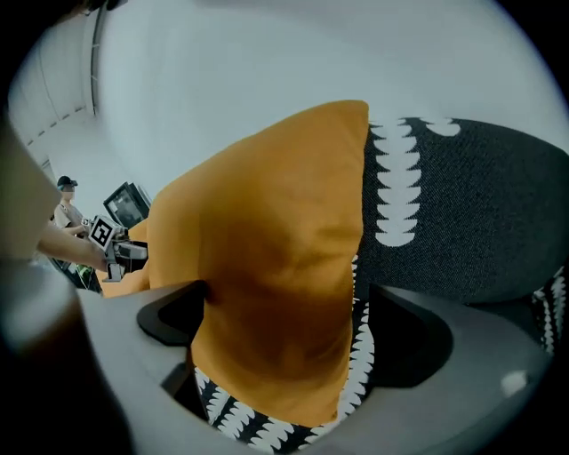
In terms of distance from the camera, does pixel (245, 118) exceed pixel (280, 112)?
yes
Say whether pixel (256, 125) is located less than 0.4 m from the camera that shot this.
yes
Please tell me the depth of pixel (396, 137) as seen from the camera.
around 0.114 m
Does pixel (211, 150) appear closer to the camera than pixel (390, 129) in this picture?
no
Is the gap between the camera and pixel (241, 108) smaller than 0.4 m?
yes
